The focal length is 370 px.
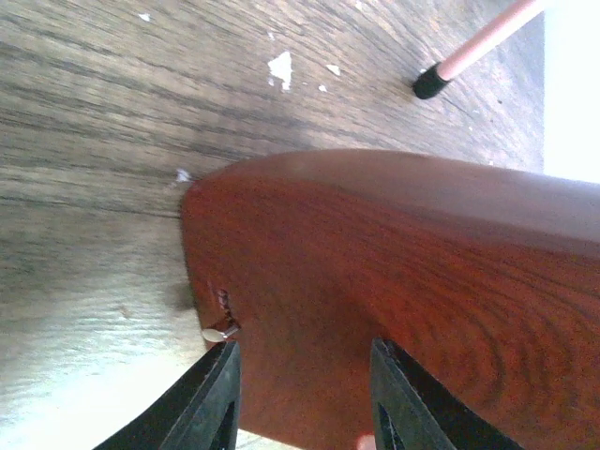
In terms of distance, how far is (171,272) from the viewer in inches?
5.39

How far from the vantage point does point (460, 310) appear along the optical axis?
8.5 cm

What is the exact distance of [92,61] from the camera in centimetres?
11.7

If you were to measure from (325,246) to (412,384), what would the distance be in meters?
0.044

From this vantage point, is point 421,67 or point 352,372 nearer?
point 352,372

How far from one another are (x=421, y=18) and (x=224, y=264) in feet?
0.889

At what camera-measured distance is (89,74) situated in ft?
0.383

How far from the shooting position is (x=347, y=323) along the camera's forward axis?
103 millimetres

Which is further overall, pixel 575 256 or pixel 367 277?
pixel 367 277

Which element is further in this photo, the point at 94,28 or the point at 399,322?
the point at 94,28

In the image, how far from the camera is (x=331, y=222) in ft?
0.322

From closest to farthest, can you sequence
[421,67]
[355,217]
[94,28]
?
1. [355,217]
2. [94,28]
3. [421,67]

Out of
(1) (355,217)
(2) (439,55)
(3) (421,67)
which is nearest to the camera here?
(1) (355,217)

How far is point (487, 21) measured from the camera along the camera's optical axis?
40.9 centimetres

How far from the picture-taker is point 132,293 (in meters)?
0.127

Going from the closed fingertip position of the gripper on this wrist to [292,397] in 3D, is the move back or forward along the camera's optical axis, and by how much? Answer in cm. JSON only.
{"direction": "forward", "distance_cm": 3.0}

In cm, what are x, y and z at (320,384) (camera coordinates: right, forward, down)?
(0.5, 11.6, 4.9)

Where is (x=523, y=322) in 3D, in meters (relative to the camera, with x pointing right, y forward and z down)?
(0.047, 0.078, 0.020)

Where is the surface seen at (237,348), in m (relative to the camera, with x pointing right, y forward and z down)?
(-0.016, 0.091, 0.030)

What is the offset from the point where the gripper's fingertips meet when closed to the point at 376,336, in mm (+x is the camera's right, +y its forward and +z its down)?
(19, 4, -6)

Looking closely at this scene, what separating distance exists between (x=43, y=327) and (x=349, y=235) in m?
0.094

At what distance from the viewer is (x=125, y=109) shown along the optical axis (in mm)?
125

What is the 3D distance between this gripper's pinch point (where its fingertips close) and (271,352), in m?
0.032

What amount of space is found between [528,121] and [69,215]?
61.3 cm

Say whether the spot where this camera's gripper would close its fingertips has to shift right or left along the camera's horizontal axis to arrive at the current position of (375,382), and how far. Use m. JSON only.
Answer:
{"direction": "right", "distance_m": 0.017}

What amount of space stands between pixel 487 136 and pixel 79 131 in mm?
406

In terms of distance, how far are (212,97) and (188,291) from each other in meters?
0.079
